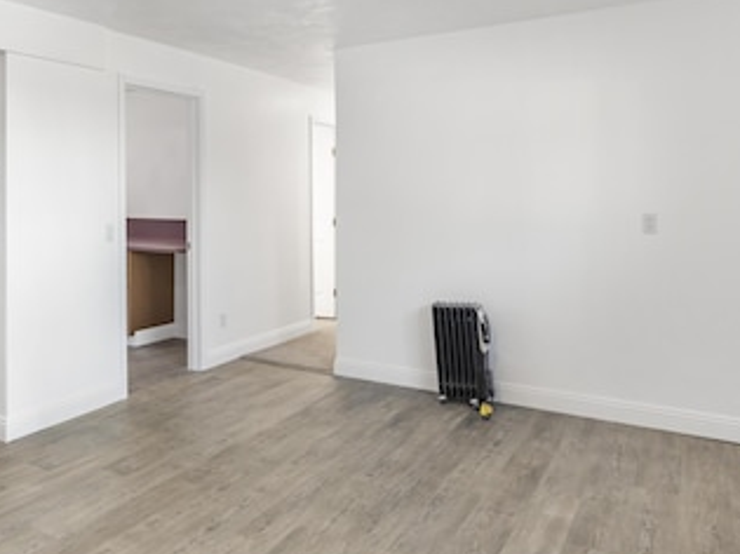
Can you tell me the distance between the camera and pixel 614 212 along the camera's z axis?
426 cm

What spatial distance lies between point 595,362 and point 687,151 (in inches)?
52.7

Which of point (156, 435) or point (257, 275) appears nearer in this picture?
point (156, 435)

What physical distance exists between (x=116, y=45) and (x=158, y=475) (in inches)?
105

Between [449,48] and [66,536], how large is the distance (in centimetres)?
366

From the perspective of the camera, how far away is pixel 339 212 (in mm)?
5045

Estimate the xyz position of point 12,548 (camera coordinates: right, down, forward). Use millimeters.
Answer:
(-1408, 1059, 2548)

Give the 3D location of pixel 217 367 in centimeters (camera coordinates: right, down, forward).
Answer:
(-122, 69, 520)

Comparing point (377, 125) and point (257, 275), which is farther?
point (257, 275)

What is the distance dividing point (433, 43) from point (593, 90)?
1066mm

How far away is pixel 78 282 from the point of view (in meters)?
3.96

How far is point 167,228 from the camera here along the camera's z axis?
6.15 m

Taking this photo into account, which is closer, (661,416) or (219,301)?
(661,416)

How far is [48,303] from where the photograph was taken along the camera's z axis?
3754mm

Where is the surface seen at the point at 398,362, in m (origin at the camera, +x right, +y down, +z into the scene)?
(0.15, 0.58, 4.97)

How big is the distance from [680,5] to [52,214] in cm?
383

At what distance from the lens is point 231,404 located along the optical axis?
4.37m

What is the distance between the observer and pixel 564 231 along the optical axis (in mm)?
4390

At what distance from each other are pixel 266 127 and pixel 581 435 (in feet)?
11.0

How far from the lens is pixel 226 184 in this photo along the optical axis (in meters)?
5.17

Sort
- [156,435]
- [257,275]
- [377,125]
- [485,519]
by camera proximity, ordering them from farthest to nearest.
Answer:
[257,275] → [377,125] → [156,435] → [485,519]

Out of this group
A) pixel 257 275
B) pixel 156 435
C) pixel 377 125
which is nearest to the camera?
pixel 156 435

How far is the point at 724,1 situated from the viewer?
3879 millimetres
